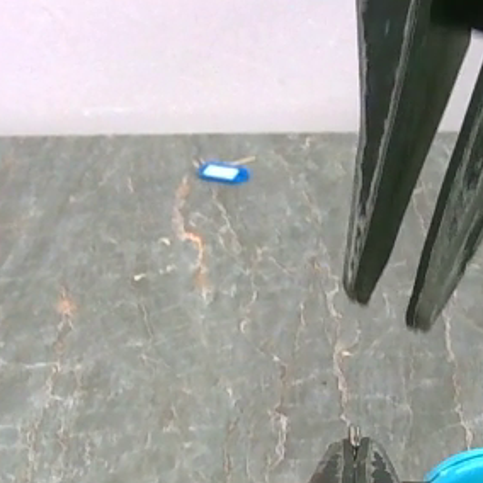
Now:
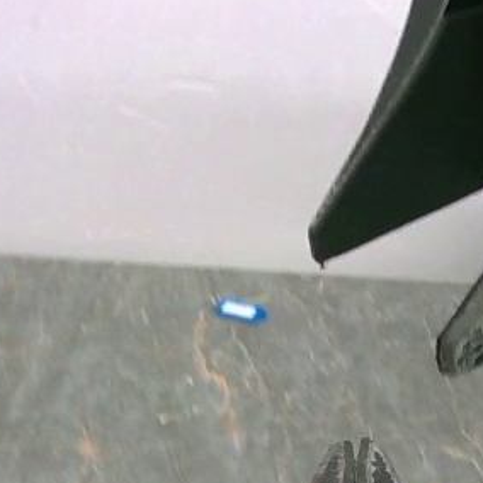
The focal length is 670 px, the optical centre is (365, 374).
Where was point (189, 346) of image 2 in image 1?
[170, 209]
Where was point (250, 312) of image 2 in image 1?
[232, 173]
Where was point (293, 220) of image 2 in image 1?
[280, 80]
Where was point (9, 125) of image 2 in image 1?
out of view
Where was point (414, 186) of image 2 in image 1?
moved
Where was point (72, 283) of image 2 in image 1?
[64, 158]
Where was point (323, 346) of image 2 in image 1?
[302, 201]
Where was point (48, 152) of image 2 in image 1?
[30, 24]
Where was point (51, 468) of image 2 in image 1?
[31, 326]
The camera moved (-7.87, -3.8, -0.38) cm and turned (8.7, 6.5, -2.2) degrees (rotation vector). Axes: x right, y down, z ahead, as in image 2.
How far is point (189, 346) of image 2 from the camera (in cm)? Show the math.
In image 1: (170, 209)
Lens distortion: small
With the camera's turn undone = (170, 209) rotated by (-8.7, -6.5, 2.2) degrees = (96, 301)
Shift in x = 96 - 189 = -93 px
Pixels from centre = 96 - 365 = -269 px
Depth = (focal length * move right - pixels from centre * move ahead) / shift = (670 * (-7.87) - (-269) * (-0.38)) / (-93) = (-5272.9 - 102.22) / (-93) = -5375.12 / (-93) = 57.8 cm
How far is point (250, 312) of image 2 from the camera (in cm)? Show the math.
In image 1: (232, 173)
Lens distortion: small
With the camera's turn undone = (232, 173) rotated by (-8.7, -6.5, 2.2) degrees = (163, 270)
Shift in x = 163 - 250 = -87 px
Pixels from centre = 163 - 365 = -202 px
Depth = (focal length * move right - pixels from centre * move ahead) / shift = (670 * (-7.87) - (-202) * (-0.38)) / (-87) = (-5272.9 - 76.76) / (-87) = -5349.66 / (-87) = 61.5 cm
